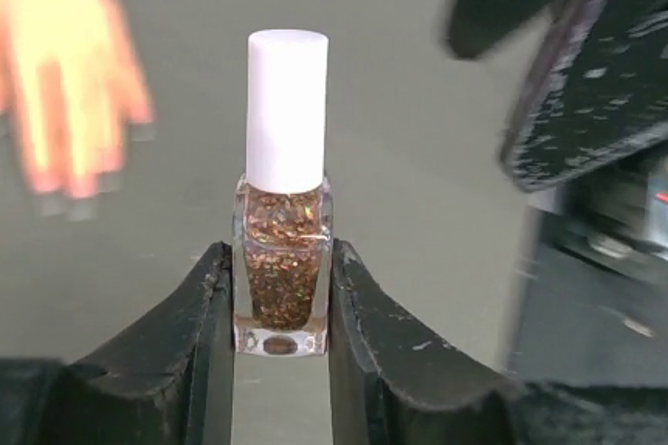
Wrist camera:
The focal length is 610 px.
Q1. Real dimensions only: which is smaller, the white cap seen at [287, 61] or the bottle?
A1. The white cap

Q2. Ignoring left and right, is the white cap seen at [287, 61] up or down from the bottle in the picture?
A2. Up

